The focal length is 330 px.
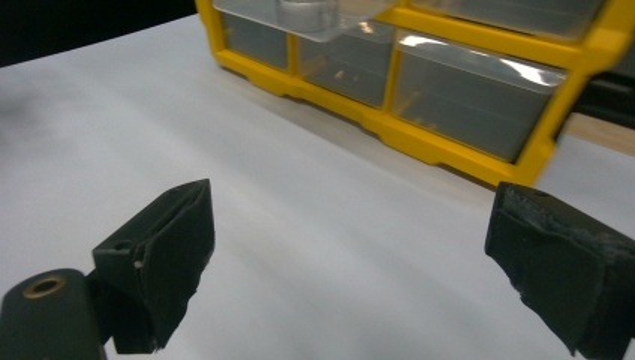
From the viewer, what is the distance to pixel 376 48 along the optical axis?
285 mm

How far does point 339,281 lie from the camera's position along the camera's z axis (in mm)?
215

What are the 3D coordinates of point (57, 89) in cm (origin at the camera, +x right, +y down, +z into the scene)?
(-31.6, -11.0, 39.4)

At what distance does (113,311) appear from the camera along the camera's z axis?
6.4 cm

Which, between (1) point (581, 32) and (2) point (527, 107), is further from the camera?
(2) point (527, 107)

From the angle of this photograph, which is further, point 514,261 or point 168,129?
point 168,129

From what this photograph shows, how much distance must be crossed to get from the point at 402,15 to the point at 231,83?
237mm

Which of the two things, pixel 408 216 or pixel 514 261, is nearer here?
pixel 514 261

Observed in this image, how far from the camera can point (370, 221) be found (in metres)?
0.252

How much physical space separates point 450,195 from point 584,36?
5.34 inches

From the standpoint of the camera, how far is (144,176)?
0.935ft

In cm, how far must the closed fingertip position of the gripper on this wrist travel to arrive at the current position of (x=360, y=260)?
12.7

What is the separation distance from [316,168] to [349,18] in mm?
127

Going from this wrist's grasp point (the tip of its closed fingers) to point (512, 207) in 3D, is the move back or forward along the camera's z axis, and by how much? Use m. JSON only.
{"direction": "back", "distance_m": 0.028}

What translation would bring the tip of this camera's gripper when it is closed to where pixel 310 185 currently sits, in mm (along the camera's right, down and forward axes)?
(-14, -2, 168)

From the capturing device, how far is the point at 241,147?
0.316 metres

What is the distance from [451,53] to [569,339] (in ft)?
0.722

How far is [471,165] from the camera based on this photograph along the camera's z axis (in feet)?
0.888

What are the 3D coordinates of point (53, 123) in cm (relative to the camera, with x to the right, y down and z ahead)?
(-27.9, -5.9, 34.2)

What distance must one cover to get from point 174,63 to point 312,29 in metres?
0.315

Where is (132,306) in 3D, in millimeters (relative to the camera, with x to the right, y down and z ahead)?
(-36, 25, 63)

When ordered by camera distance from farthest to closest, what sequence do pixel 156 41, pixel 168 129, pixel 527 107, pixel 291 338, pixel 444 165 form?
pixel 156 41, pixel 168 129, pixel 444 165, pixel 527 107, pixel 291 338

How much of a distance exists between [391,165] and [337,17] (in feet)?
0.455

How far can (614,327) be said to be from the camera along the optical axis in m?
0.062

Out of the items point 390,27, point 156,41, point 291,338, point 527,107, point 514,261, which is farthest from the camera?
point 156,41

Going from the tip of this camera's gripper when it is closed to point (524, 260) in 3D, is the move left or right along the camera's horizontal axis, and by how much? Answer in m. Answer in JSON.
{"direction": "right", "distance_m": 0.043}

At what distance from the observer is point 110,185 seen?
27.6cm
